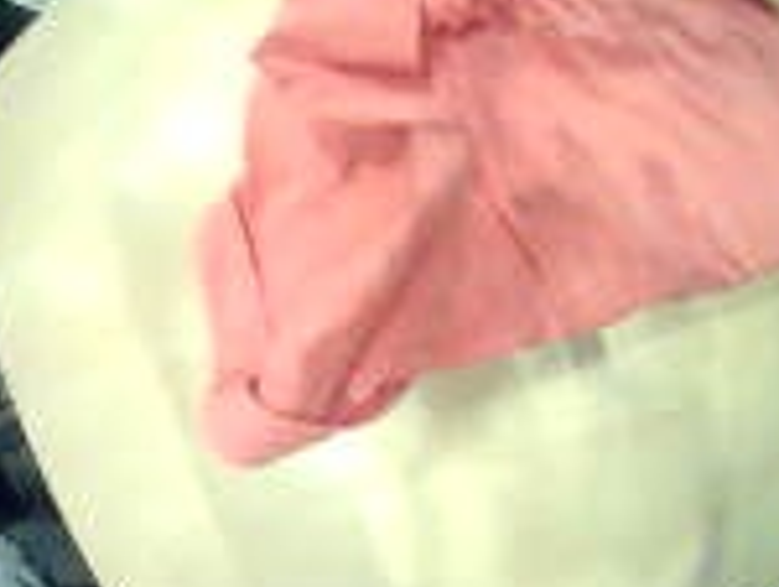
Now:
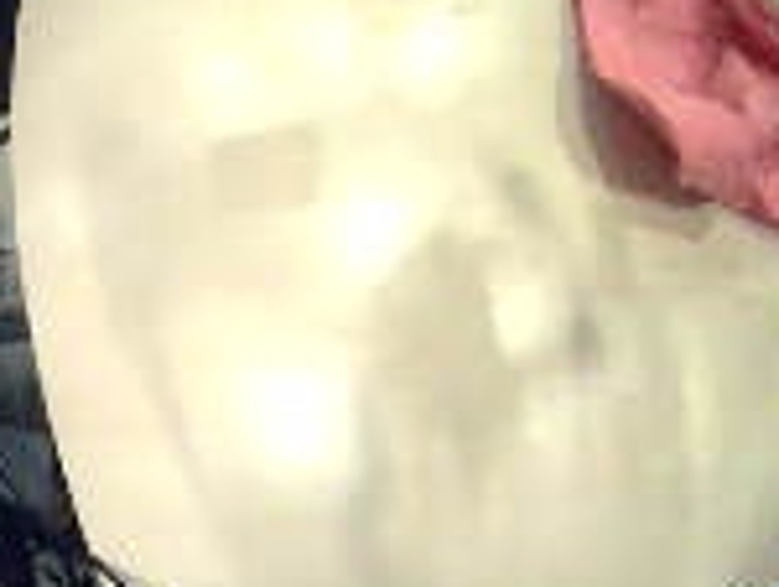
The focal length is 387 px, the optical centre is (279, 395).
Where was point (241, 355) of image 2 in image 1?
[220, 531]
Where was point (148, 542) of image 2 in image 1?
out of view
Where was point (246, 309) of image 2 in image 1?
[215, 499]
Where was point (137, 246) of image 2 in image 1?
[123, 450]
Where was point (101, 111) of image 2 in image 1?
[60, 330]
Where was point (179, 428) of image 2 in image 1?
[189, 579]
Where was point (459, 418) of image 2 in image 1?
[392, 565]
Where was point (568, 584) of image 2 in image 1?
out of view
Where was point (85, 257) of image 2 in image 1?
[85, 455]
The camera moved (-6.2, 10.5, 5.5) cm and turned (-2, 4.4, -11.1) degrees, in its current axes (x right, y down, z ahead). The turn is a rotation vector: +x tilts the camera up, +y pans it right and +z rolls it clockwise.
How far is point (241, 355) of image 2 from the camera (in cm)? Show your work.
In image 1: (220, 531)
Lens distortion: small
Without the rotation = (220, 531) rotated by (2, -4.4, 11.1) degrees = (166, 501)
Shift in y = 501 − 355 = 146 px
Pixels from centre = 501 − 395 = 106 px
Depth = (focal length × move down − pixels from centre × move ahead) ÷ shift = (387 × 10.5 − 106 × 5.5) ÷ 146 = (4063.5 − 583) ÷ 146 = 3480.5 ÷ 146 = 23.8 cm
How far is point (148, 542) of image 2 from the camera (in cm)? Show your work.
In image 1: out of view, so can't triangulate
Estimated depth ≈ 28.2 cm
